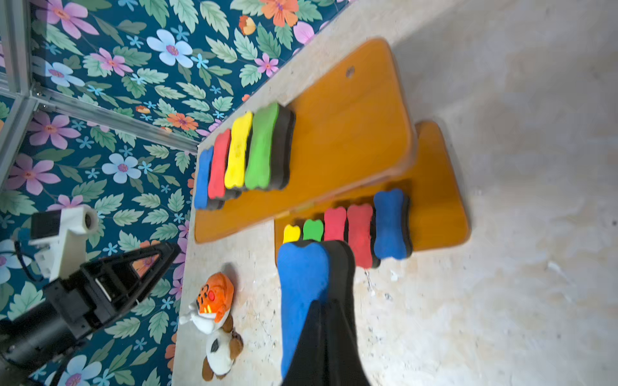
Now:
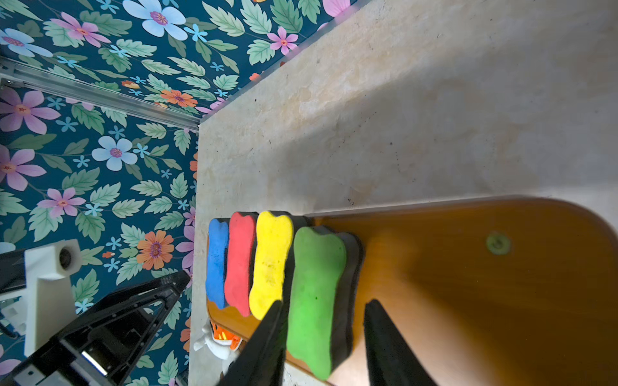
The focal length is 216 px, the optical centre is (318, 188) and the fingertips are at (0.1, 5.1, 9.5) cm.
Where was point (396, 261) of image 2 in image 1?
[308, 110]
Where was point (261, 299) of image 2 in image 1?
[232, 171]
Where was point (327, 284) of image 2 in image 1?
[268, 127]
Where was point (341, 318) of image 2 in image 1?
[279, 152]
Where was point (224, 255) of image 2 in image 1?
[209, 167]
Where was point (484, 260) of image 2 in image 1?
[345, 82]
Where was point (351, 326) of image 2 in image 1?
[288, 164]
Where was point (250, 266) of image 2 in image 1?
[226, 159]
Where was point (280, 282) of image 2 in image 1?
[244, 151]
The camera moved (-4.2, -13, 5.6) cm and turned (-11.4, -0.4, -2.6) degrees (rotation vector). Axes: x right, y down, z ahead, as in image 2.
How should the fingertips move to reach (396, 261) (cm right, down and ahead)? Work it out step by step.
Same point in image 1: (308, 110)
Lens distortion: small
With the camera's turn undone = (308, 110) rotated by (11.4, 0.4, 2.6) degrees = (314, 57)
Disparity in y = 57 − 261 = -204 px
Pixels from centre = 57 − 188 = -131 px
Depth = (focal length × move down − pixels from centre × move ahead) / disparity = (216 × (-13) − (-131) × 5.6) / (-204) = (-2808 − (-733.6)) / (-204) = -2074.4 / (-204) = 10.2 cm
Right of the camera ≈ 3.7 cm
Down from the camera ≈ 3.2 cm
Offset = (right, down, depth) − fingertips = (3.7, 3.2, 10.2) − (0.1, 5.1, 9.5) = (3.6, -1.9, 0.7) cm
Between the fingers? maybe
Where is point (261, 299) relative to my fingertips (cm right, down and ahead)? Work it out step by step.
Same point in image 1: (232, 171)
Lens distortion: small
With the camera's turn undone = (232, 171) rotated by (11.4, 0.4, 2.6) degrees = (232, 123)
Disparity in y = 123 − 299 = -176 px
Pixels from centre = 123 − 188 = -65 px
Depth = (focal length × move down − pixels from centre × move ahead) / disparity = (216 × (-13) − (-65) × 5.6) / (-176) = (-2808 − (-364)) / (-176) = -2444 / (-176) = 13.9 cm
Right of the camera ≈ -3.7 cm
Down from the camera ≈ 6.7 cm
Offset = (right, down, depth) − fingertips = (-3.7, 6.7, 13.9) − (0.1, 5.1, 9.5) = (-3.8, 1.6, 4.4) cm
Between the fingers? no
